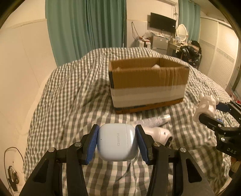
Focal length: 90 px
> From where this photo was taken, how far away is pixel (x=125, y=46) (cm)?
204.7 centimeters
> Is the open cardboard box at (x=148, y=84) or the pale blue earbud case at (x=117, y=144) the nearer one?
the pale blue earbud case
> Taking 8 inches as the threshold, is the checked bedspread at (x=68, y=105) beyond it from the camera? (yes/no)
yes
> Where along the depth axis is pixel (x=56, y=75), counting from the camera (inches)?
17.4 inches
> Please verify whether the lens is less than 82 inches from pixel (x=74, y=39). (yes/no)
yes
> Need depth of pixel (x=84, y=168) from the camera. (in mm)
131 millimeters
